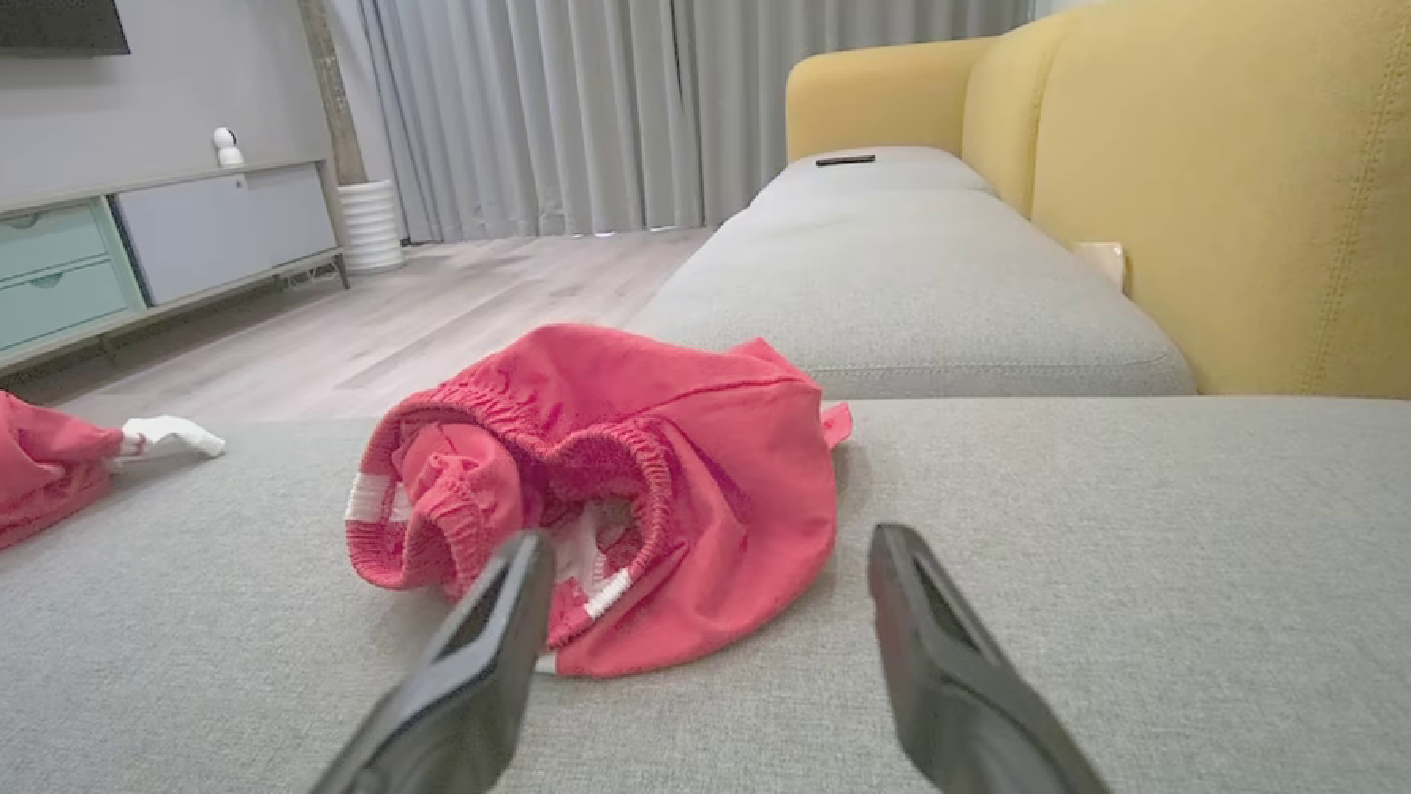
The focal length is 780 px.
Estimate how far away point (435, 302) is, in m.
2.764
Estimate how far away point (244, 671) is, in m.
0.290
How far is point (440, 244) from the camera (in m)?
4.164
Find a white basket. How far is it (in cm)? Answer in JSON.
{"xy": [372, 234], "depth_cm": 340.3}
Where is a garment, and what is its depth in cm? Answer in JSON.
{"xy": [617, 440], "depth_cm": 27.4}
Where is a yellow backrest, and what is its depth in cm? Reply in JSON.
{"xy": [1376, 120], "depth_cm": 50.0}
